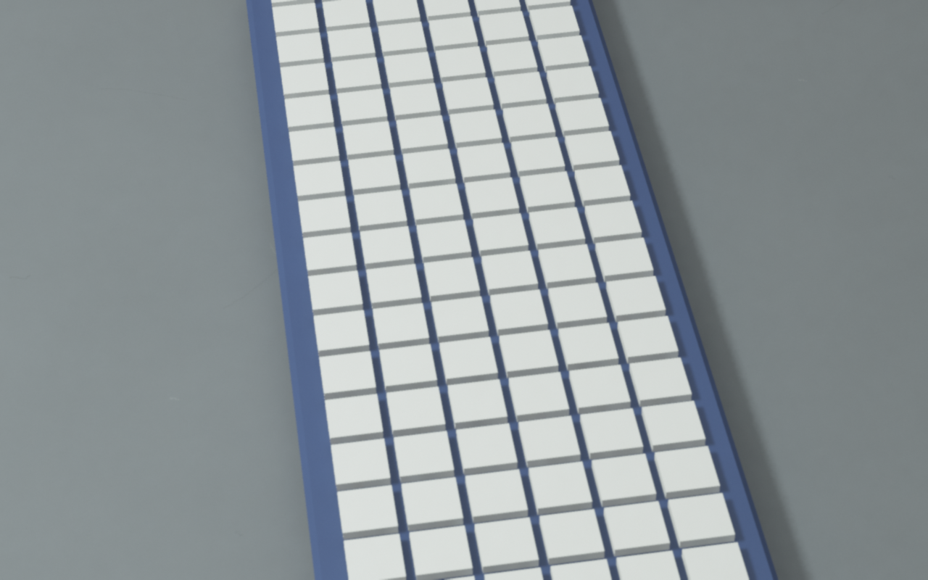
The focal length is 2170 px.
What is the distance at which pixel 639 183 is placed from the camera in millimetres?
740

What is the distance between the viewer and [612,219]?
2.370ft

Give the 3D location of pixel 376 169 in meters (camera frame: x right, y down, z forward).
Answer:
(-0.030, -0.041, 0.745)

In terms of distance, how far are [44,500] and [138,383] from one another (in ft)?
0.180

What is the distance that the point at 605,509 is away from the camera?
2.064 ft

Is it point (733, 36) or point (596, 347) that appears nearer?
point (596, 347)

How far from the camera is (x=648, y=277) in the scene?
70.1 cm

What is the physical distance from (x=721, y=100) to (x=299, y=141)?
6.21 inches

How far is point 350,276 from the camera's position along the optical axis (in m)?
0.705

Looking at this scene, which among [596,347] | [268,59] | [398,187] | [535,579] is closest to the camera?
[535,579]

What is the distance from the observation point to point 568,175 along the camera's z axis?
74.5 centimetres

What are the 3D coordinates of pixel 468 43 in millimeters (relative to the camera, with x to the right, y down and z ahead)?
(2, -91, 797)

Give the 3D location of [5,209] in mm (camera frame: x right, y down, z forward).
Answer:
(-161, -28, 761)

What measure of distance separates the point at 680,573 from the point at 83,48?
345 millimetres

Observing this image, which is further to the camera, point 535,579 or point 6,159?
point 6,159

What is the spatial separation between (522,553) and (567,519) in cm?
1.8

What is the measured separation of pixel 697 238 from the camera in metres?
0.740

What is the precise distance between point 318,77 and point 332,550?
22.1 centimetres

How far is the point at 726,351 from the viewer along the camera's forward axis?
2.295ft

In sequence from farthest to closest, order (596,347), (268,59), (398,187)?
(268,59), (398,187), (596,347)

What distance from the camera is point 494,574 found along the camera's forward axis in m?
0.612

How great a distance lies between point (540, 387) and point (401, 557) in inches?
3.10
